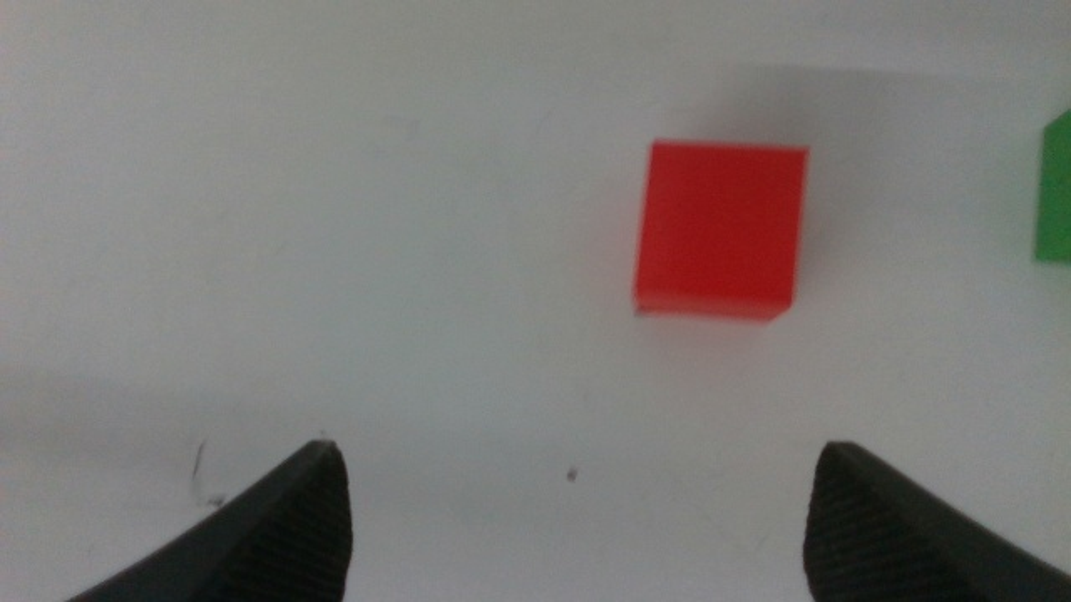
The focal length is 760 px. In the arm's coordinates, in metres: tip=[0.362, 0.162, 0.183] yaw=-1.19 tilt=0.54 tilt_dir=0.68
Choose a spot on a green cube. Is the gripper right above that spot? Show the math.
Green cube: pixel (1056, 189)
Where the gripper would land: (631, 455)
Gap right in the image ≈ 0.149 m
Gap up in the image ≈ 0.094 m
Image right, in the arm's axes = (cos(yaw), sin(yaw)) = (cos(-1.19), sin(-1.19)) = (0.372, -0.928)
Image up, in the arm's axes = (-sin(yaw), cos(yaw)) = (0.928, 0.372)
Move = gap right * image right + gap up * image up = 0.149 * (0.372, -0.928) + 0.094 * (0.928, 0.372) = (0.143, -0.103) m
New position = tip + move = (0.362, 0.162) + (0.143, -0.103) = (0.505, 0.059) m
Distance to move = sqrt(0.143^2 + (-0.103)^2) = 0.176 m
Lined up (within 0.02 m)? 0.176 >= 0.02, so no
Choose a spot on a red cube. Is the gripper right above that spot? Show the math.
Red cube: pixel (720, 226)
Where the gripper would land: (631, 455)
Gap right in the image ≈ 0.031 m
Gap up in the image ≈ 0.075 m
Image right, in the arm's axes = (cos(yaw), sin(yaw)) = (cos(-1.19), sin(-1.19)) = (0.372, -0.928)
Image up, in the arm's axes = (-sin(yaw), cos(yaw)) = (0.928, 0.372)
Move = gap right * image right + gap up * image up = 0.031 * (0.372, -0.928) + 0.075 * (0.928, 0.372) = (0.081, -0.001) m
New position = tip + move = (0.362, 0.162) + (0.081, -0.001) = (0.443, 0.161) m
Distance to move = sqrt(0.081^2 + (-0.001)^2) = 0.081 m
Lined up (within 0.02 m)? 0.081 >= 0.02, so no
